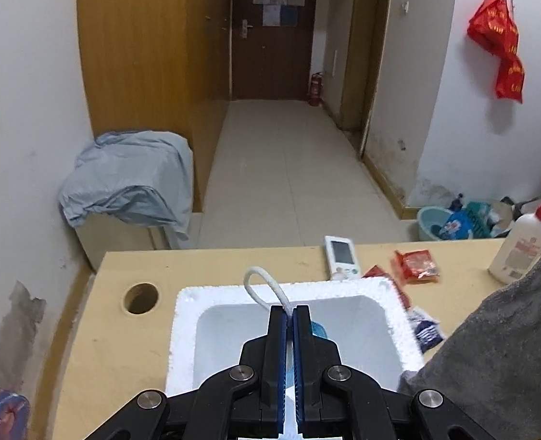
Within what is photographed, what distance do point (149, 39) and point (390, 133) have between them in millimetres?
1622

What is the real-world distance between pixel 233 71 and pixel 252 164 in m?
1.984

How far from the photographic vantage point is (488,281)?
431 mm

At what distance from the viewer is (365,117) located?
2.596 m

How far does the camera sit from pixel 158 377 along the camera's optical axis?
1.025ft

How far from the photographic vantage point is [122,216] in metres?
1.151

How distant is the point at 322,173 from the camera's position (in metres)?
2.249

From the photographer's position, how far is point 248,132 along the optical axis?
9.419 feet

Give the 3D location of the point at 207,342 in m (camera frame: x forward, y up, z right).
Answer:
(0.213, -0.094, -0.050)

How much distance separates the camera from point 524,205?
5.136ft

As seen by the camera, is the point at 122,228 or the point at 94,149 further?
the point at 94,149

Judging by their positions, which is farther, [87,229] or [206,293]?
[87,229]

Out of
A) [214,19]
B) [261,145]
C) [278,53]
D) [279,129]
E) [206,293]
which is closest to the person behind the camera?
[206,293]

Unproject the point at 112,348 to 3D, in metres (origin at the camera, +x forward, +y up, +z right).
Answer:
(0.337, -0.172, -0.220)

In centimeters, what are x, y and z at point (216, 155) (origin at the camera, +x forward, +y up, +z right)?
(244.5, 54.4, -45.8)

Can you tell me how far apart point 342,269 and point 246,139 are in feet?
8.040

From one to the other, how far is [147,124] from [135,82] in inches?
9.73

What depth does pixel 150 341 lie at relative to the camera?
0.353 meters

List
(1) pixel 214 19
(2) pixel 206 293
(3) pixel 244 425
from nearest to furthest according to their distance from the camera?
(3) pixel 244 425
(2) pixel 206 293
(1) pixel 214 19

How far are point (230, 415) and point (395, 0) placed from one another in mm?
2330

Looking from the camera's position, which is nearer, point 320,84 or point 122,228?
point 122,228

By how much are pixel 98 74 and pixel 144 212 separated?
0.821m

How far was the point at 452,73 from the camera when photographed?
1.197m
